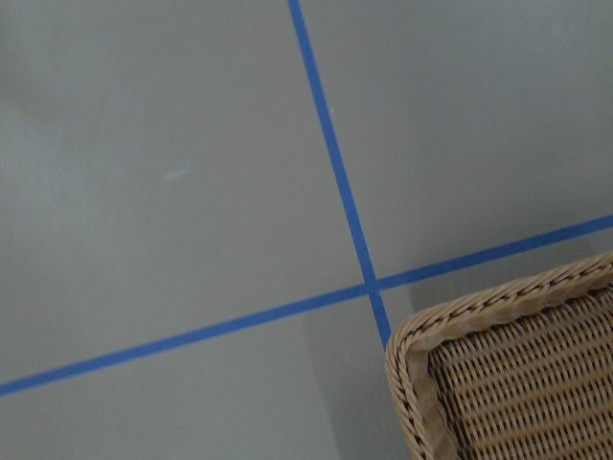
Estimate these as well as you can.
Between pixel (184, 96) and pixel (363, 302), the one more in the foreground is pixel (363, 302).
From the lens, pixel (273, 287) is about 41.9 centimeters away.
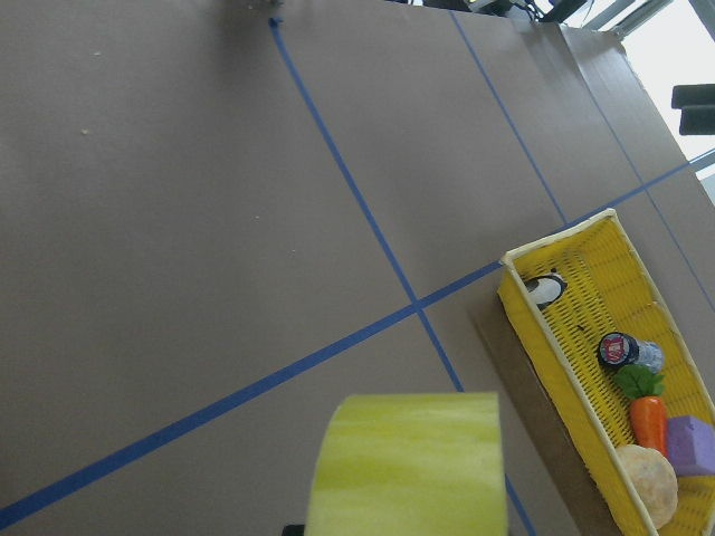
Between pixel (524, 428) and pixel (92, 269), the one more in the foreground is pixel (92, 269).
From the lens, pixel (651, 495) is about 58.7 centimeters away.
